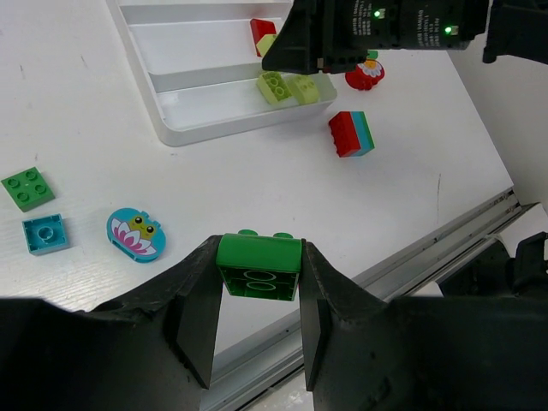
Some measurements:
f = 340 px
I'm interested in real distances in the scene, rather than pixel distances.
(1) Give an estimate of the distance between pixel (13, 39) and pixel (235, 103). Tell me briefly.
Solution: About 10.2 in.
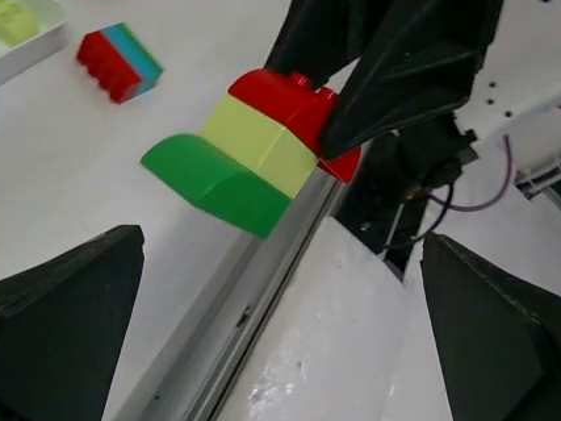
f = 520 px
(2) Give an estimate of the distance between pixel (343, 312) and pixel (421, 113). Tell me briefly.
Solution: About 13.8 in.
